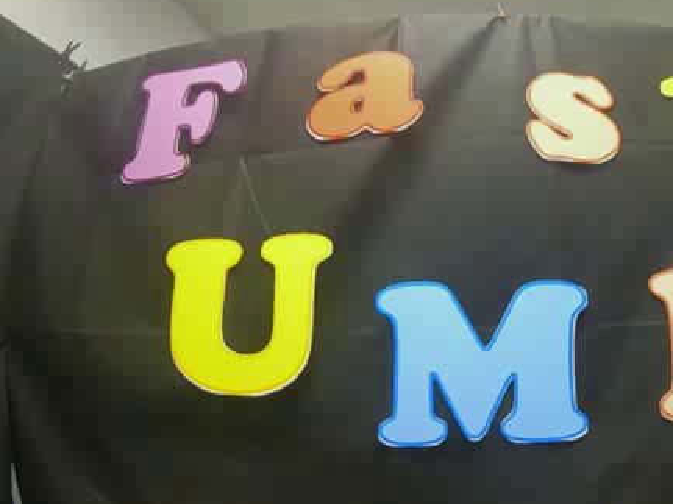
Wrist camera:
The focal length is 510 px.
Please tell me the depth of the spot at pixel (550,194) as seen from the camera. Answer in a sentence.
The depth is 860 millimetres.
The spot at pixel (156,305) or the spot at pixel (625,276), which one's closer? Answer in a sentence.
I'd say the spot at pixel (625,276).
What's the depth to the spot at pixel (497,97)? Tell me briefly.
Roughly 954 millimetres.
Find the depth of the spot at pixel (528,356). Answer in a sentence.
Its depth is about 783 millimetres.
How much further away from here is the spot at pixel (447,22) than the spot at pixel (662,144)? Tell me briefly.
Close to 231 millimetres.
